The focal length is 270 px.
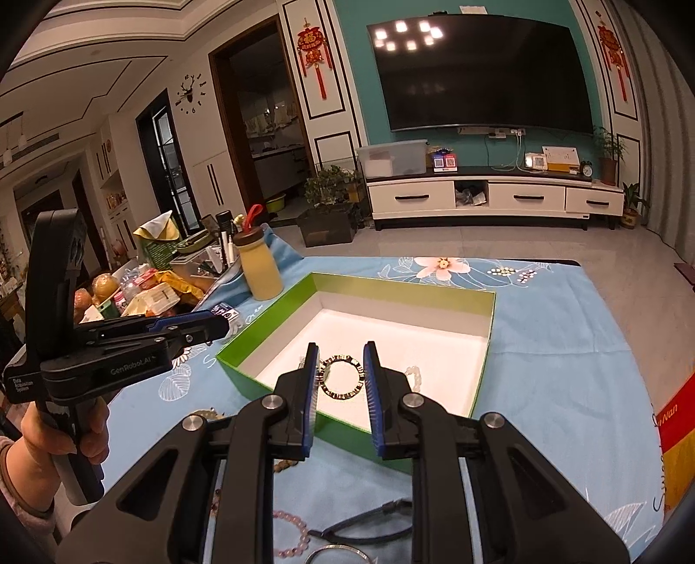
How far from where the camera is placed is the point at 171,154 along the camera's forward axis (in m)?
3.00

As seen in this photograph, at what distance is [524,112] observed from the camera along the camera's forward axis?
130.0 centimetres

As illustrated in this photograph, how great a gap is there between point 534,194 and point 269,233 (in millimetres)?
1742

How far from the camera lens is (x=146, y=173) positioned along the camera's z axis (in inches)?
113.01

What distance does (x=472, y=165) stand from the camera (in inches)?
68.77

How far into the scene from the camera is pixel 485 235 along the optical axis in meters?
1.59

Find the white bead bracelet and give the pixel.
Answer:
(415, 373)

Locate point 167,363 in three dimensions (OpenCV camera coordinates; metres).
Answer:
(-0.098, 0.045, 0.120)

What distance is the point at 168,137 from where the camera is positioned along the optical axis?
282.4 centimetres

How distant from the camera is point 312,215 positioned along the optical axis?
1.90m

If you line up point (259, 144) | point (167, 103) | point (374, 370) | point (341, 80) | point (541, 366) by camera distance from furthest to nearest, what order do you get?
point (259, 144), point (167, 103), point (341, 80), point (541, 366), point (374, 370)

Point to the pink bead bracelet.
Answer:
(296, 534)

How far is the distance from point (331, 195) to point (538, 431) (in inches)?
81.02

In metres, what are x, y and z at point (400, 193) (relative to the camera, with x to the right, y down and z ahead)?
(0.392, -0.618, 1.753)

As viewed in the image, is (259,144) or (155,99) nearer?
(155,99)

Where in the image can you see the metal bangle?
[335, 555]

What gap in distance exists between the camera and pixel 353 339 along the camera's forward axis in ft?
1.23

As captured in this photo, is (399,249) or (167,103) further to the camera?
(167,103)

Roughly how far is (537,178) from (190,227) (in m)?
4.19

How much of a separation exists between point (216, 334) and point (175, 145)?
3494mm
